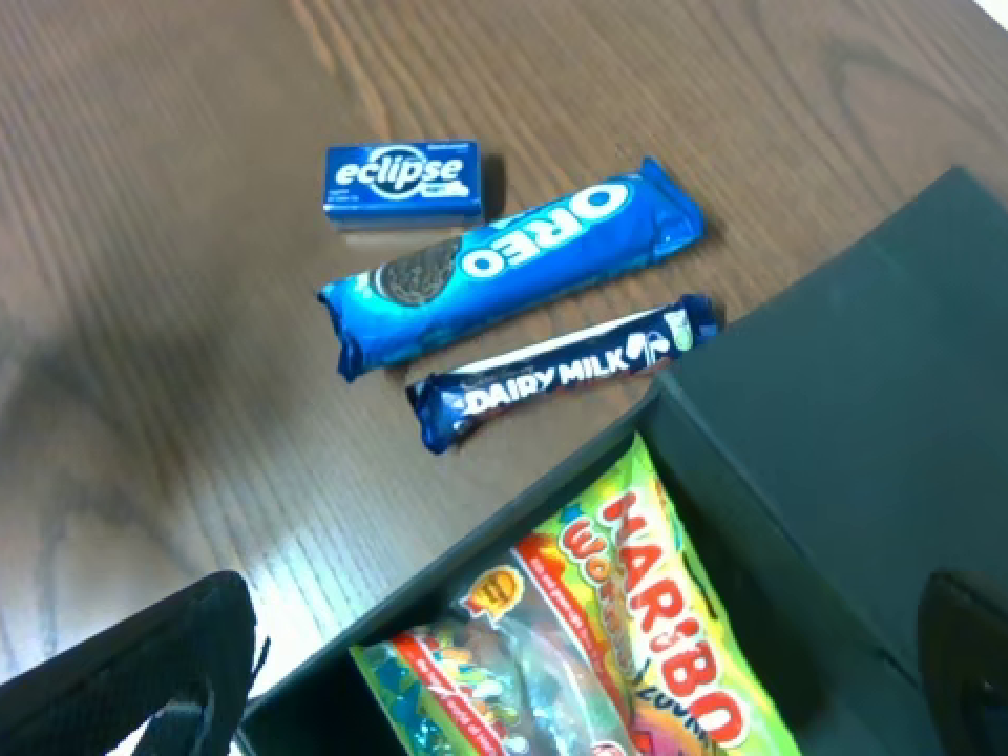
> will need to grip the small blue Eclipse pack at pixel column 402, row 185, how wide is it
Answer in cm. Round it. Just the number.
4
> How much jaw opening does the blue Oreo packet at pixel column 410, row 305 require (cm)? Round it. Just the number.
4
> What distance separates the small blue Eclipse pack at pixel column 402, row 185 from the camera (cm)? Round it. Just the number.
34
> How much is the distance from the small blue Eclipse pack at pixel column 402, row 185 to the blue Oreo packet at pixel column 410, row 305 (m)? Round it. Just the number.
0.08
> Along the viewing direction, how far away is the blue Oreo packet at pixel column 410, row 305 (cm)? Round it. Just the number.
30
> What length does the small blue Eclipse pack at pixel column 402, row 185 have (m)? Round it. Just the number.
0.08
